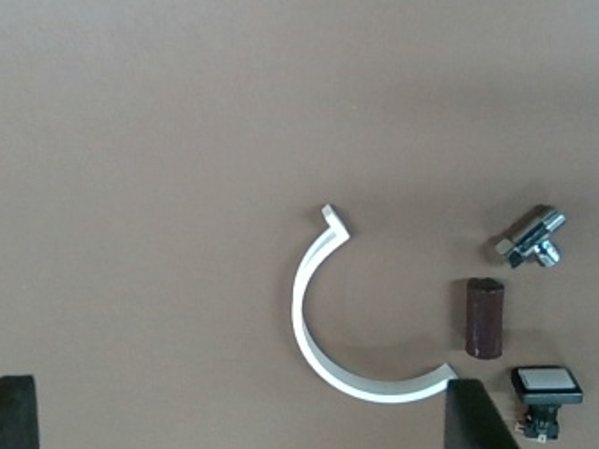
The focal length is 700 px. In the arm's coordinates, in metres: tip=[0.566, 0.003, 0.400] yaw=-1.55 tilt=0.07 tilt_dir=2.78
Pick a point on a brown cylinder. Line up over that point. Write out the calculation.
Brown cylinder: pixel (483, 290)
Spot straight below the gripper: (284, 158)
Gap right in the picture ≈ 0.160 m
Gap up in the picture ≈ -0.108 m
Picture right, in the arm's axes = (cos(yaw), sin(yaw)) = (cos(-1.55), sin(-1.55)) = (0.021, -1.000)
Picture up, in the arm's axes = (-sin(yaw), cos(yaw)) = (1.000, 0.021)
Move = gap right × picture right + gap up × picture up = 0.160 × (0.021, -1.000) + (-0.108) × (1.000, 0.021) = (-0.105, -0.162) m
Goal = tip + move = (0.566, 0.003) + (-0.105, -0.162) = (0.461, -0.159) m
Distance to move = √((-0.105)² + (-0.162)²) = 0.193 m
Already lined up (within 0.02 m)? 0.193 ≥ 0.02, so no
